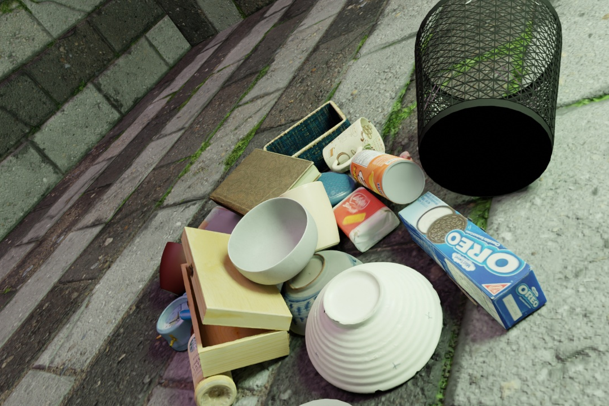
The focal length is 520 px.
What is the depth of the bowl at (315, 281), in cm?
75.5
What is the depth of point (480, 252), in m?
0.607
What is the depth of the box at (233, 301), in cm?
78.7
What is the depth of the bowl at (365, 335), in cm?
61.9
